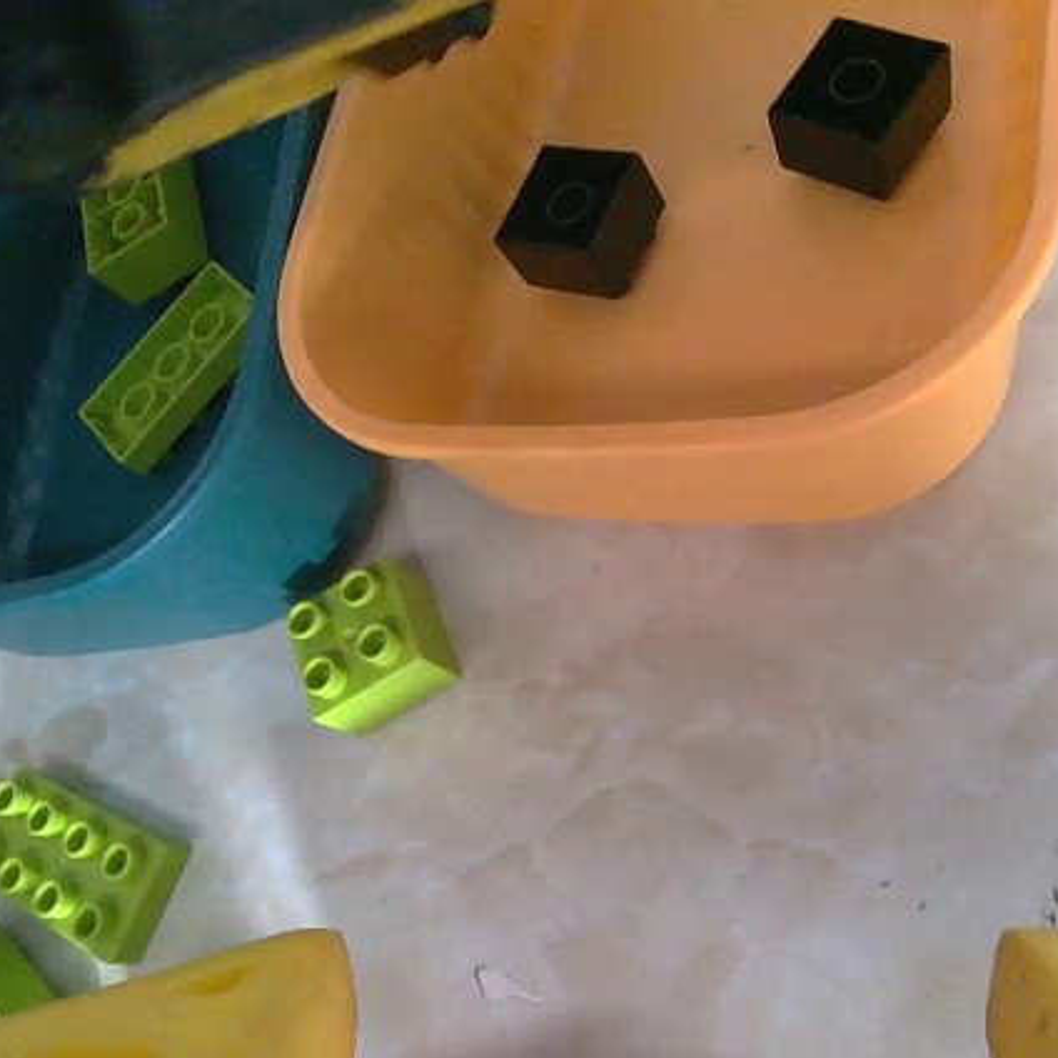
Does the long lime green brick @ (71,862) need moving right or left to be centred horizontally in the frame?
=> Right
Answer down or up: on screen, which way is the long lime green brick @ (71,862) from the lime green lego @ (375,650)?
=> Down
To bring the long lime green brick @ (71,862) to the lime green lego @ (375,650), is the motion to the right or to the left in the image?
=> Right
